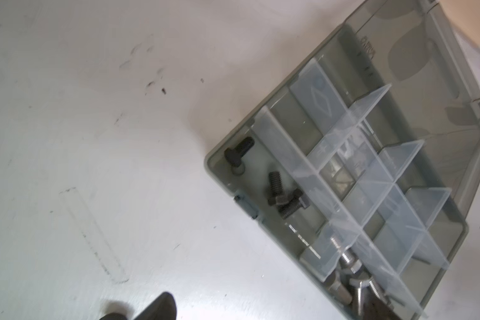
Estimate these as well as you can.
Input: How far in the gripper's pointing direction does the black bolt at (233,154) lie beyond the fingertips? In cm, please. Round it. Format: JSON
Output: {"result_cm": 14}
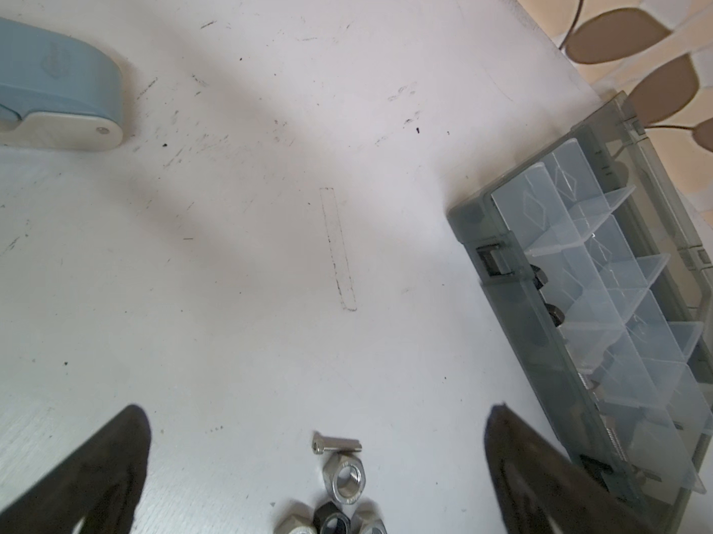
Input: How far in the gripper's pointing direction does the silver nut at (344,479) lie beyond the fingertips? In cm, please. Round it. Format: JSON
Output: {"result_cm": 7}
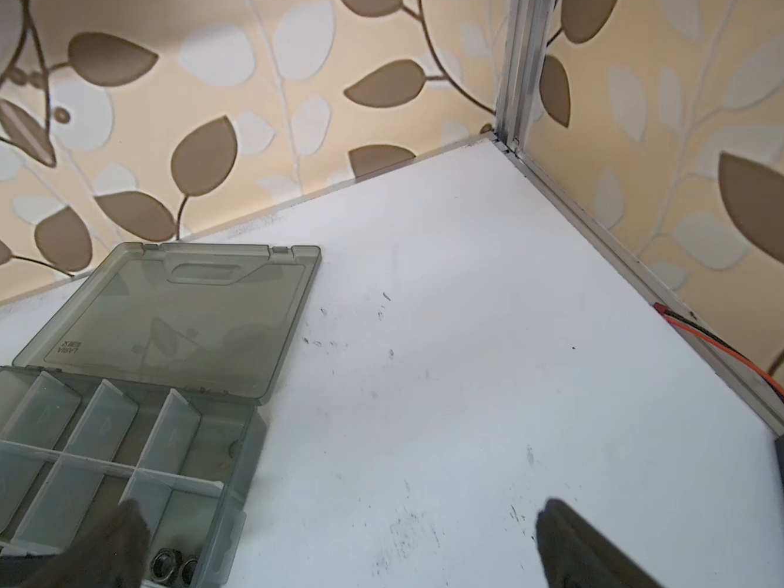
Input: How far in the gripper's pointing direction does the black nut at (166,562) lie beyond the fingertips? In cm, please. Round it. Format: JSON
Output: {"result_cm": 13}
